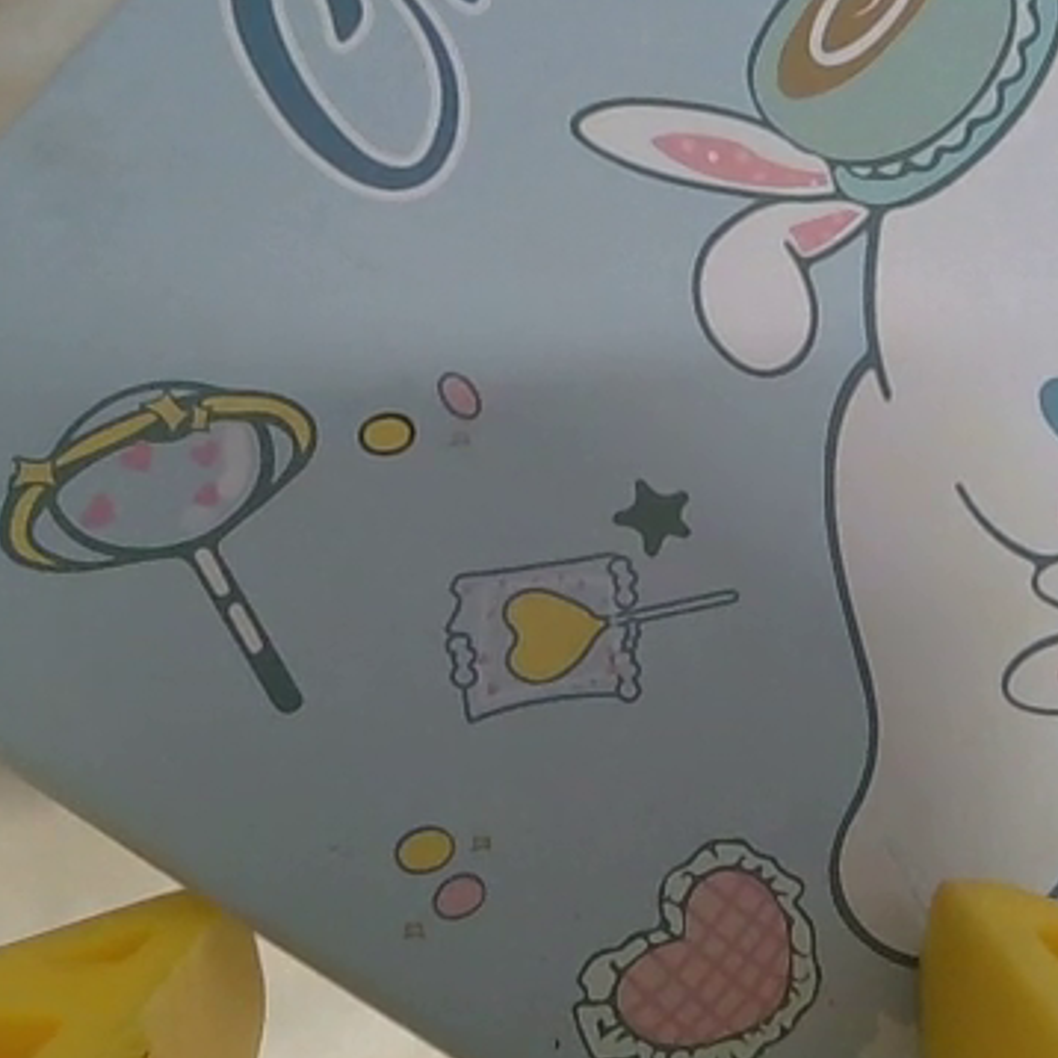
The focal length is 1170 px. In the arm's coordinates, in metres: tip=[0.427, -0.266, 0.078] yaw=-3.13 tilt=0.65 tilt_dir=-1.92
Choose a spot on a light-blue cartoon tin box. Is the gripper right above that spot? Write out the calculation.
Light-blue cartoon tin box: pixel (542, 341)
Where the gripper would land: (590, 951)
Gap right in the picture ~ -0.005 m
Gap up in the picture ~ 0.049 m
Picture right, in the arm's axes = (cos(yaw), sin(yaw)) = (cos(-3.13), sin(-3.13)) = (-1.000, -0.012)
Picture up, in the arm's axes = (-sin(yaw), cos(yaw)) = (0.012, -1.000)
Move = gap right * picture right + gap up * picture up = -0.005 * (-1.000, -0.012) + 0.049 * (0.012, -1.000) = (0.006, -0.049) m
Target = tip + move = (0.427, -0.266) + (0.006, -0.049) = (0.433, -0.315) m
Length of the move = sqrt(0.006**2 + (-0.049)**2) = 0.049 m
Lined up (within 0.02 m)? 0.049 >= 0.02, so no
